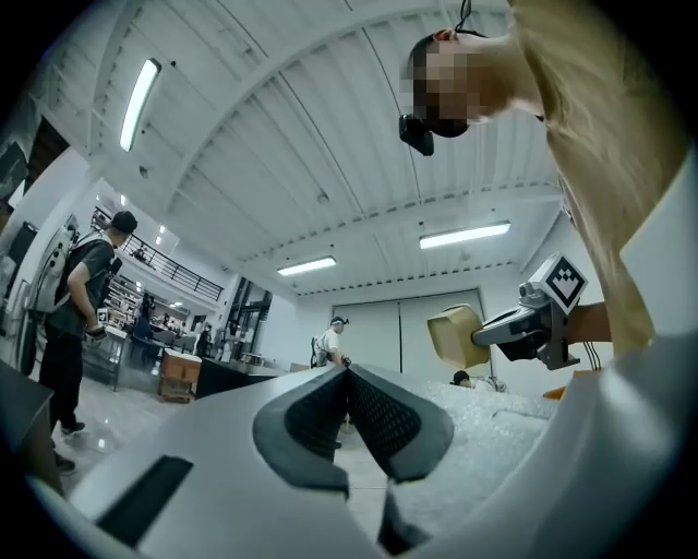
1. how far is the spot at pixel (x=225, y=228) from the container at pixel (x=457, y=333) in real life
3.23 m
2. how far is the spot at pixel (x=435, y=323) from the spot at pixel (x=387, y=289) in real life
3.44 m
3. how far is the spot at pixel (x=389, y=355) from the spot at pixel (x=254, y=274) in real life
3.49 m
